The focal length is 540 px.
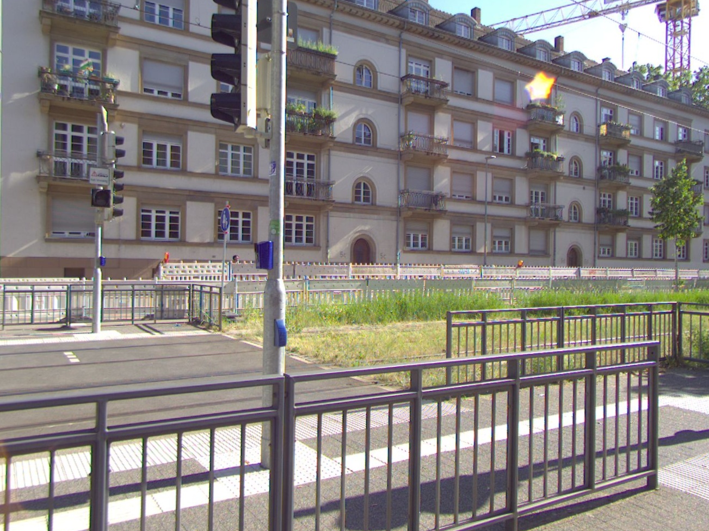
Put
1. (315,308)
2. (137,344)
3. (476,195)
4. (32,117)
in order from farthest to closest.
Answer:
(476,195) > (32,117) > (315,308) > (137,344)

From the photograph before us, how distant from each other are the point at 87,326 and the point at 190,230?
13.9 m

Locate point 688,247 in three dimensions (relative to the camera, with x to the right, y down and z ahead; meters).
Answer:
(29.44, -1.58, 49.86)

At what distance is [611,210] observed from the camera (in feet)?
139

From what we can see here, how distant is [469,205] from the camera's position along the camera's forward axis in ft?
114

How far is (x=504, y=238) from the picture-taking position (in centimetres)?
3730

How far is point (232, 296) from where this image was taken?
556 inches

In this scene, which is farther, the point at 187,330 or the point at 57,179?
the point at 57,179

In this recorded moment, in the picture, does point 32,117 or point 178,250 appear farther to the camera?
point 178,250

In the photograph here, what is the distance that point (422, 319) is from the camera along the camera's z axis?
14519mm

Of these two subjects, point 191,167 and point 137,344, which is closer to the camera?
point 137,344

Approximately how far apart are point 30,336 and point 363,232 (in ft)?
71.0

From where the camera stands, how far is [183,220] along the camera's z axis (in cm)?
2437

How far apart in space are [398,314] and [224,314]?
4.83m

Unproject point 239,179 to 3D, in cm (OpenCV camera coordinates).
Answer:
(-565, -409, 2588)

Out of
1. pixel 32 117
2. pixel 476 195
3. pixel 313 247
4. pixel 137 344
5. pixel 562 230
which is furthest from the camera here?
pixel 562 230

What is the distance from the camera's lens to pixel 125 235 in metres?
22.9

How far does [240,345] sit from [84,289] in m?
6.80

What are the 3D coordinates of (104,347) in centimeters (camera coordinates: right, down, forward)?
(-428, 135, 887)

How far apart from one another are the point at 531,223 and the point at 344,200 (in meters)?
15.4

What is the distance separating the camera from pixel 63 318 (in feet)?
38.0

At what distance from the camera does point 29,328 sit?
1087cm

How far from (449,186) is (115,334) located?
26601 mm
